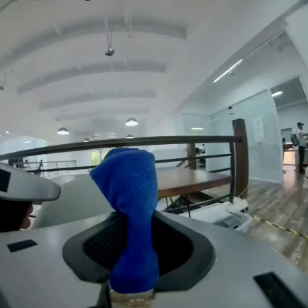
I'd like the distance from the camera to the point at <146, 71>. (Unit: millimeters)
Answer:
I'd say 3122 mm.
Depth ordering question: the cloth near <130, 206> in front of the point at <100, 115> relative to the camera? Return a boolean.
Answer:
True
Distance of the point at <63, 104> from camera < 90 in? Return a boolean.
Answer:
False
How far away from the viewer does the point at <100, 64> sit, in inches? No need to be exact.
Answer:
99 in.
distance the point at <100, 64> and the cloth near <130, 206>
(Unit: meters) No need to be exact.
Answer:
About 4.03 m, straight-line.
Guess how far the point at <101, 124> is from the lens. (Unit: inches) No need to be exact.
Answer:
About 237 in from the camera.
